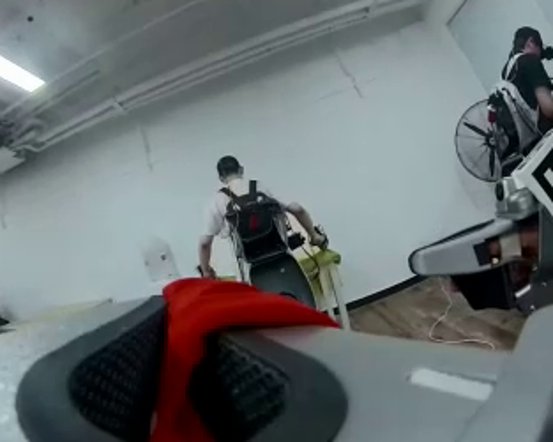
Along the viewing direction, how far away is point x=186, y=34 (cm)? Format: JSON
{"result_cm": 281.6}
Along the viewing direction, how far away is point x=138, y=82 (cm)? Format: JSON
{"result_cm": 278.0}
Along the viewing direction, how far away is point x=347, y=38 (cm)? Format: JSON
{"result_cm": 306.7}
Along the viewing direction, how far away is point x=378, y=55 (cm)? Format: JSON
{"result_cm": 310.1}
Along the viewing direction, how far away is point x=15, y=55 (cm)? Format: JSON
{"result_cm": 161.8}
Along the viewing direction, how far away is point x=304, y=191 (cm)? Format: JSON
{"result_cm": 303.0}
